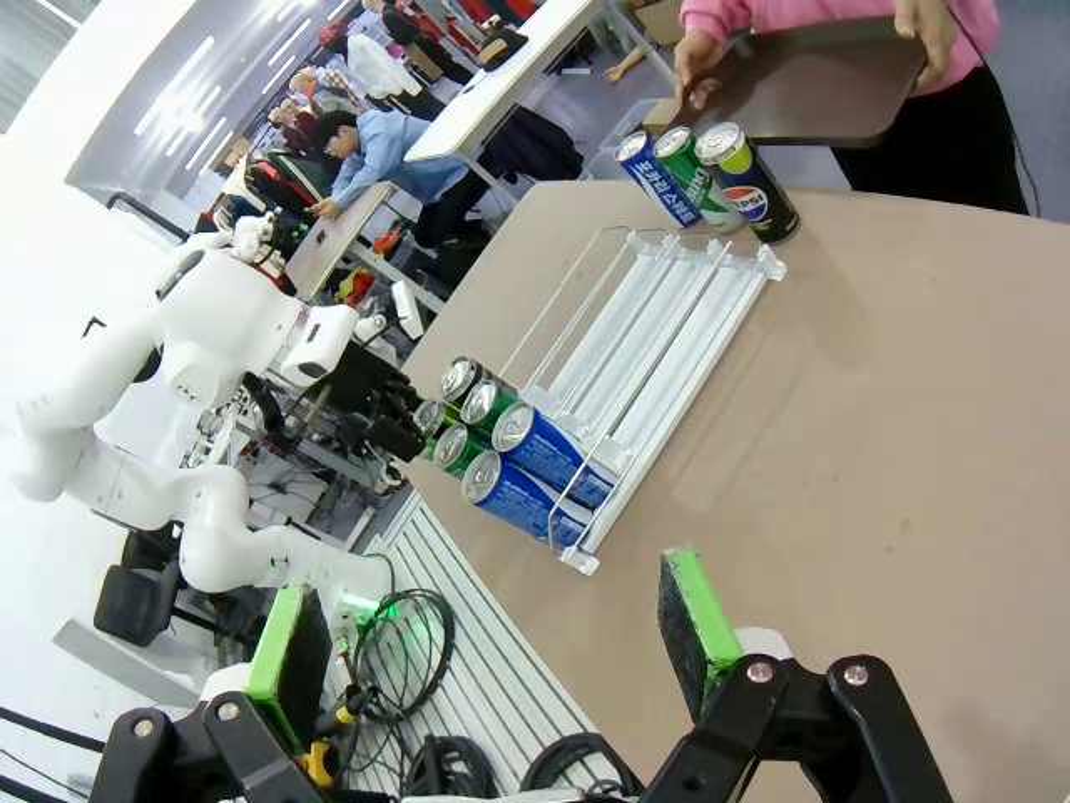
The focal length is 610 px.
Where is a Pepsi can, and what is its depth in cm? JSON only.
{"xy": [723, 149], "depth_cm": 54.6}
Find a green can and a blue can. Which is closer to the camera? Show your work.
Green can: pixel (674, 149), depth ~ 62.8 cm
Blue can: pixel (495, 485), depth ~ 52.9 cm
Comparison: 52.9 < 62.8
Closer to the camera: blue can
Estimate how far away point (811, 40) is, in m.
0.645
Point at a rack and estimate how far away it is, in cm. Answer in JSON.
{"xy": [619, 377], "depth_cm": 69.3}
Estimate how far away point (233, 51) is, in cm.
364.5
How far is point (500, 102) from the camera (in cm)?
183.8
